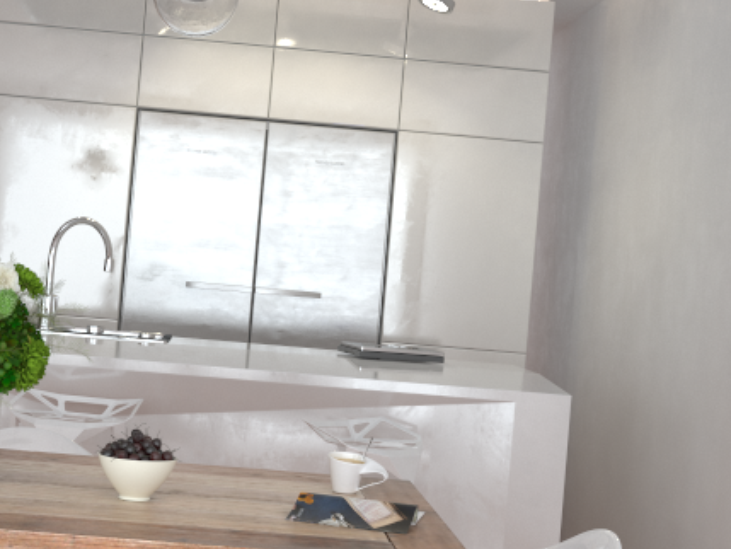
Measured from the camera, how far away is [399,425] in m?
4.52

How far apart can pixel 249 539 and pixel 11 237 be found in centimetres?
418

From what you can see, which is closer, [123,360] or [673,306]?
[123,360]

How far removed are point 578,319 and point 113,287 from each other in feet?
6.76

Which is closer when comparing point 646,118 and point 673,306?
point 673,306

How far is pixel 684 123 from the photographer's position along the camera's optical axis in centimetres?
542

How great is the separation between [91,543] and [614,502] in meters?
3.86

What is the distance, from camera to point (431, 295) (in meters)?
6.54

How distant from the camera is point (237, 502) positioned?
285cm

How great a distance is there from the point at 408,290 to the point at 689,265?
1605 mm

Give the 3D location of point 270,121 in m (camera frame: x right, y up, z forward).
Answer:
(-0.41, 0.66, 6.52)

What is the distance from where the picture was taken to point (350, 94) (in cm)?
651

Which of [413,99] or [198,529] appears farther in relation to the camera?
[413,99]

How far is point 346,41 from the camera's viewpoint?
256 inches

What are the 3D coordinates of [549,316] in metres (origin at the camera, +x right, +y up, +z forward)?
(0.89, -0.20, 7.38)

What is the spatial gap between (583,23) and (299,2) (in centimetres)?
148

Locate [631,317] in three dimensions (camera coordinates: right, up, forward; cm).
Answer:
(103, -17, 590)

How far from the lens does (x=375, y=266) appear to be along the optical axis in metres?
6.53

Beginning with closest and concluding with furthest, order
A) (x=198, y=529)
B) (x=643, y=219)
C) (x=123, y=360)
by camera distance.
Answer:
(x=198, y=529)
(x=123, y=360)
(x=643, y=219)

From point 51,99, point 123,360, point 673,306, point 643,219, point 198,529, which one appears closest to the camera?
point 198,529

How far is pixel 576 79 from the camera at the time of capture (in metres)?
7.21

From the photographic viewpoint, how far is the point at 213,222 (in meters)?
6.47

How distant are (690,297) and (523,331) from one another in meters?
1.48
